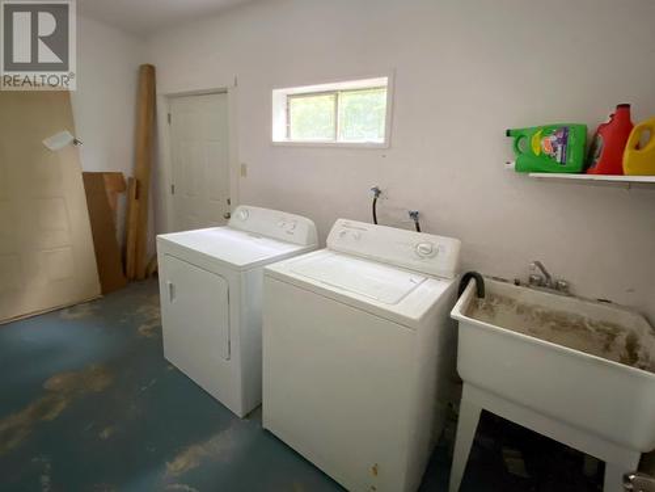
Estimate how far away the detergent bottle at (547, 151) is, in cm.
140.1
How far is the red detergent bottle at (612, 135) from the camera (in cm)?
124.5
